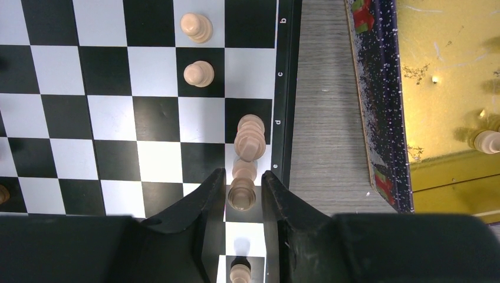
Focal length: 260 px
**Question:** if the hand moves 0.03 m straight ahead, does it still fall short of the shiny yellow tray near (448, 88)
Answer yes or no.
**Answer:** yes

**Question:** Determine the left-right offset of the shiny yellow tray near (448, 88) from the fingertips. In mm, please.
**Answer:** right: 142 mm

